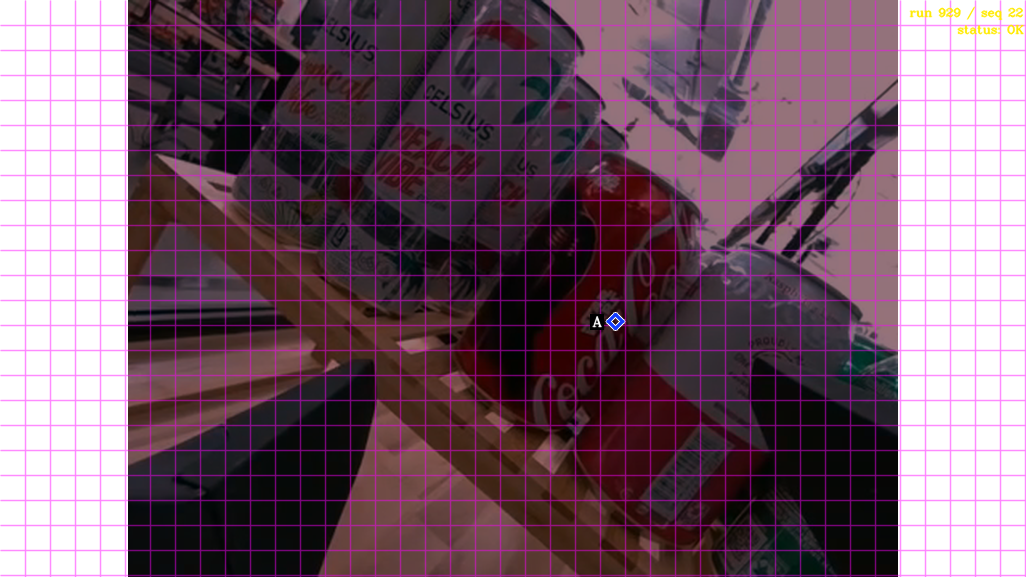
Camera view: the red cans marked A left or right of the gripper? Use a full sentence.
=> In this image, the red cans marked A sits on the gripper's right.
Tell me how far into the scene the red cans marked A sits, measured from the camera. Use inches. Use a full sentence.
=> Along the camera's viewing axis, the red cans marked A is 8.8 inches out.
